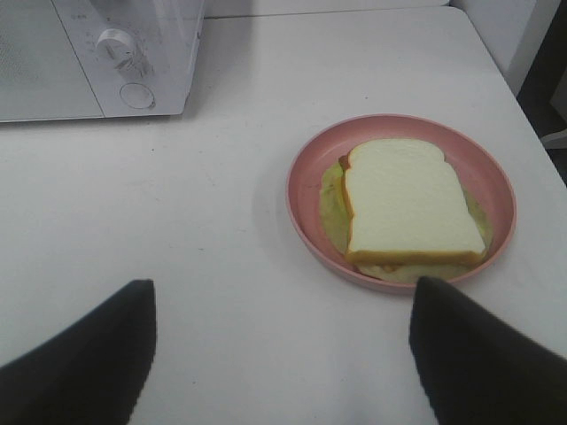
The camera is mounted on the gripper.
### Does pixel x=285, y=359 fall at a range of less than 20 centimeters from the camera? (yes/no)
No.

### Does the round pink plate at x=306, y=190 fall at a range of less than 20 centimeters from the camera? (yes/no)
No.

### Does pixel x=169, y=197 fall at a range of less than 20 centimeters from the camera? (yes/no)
No.

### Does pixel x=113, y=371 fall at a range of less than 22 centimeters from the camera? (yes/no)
Yes.

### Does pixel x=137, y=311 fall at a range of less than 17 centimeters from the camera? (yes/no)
Yes.

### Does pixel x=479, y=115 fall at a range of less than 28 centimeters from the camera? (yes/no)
No.

